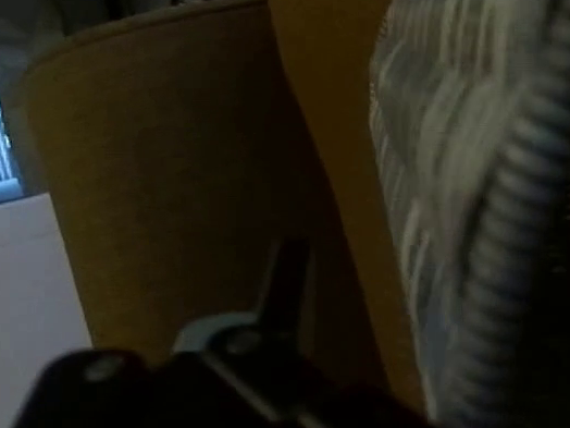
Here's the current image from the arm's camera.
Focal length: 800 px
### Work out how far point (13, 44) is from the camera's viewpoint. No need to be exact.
2.89 m

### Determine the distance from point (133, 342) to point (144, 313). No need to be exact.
0.04 m

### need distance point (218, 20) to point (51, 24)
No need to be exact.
2.23 m

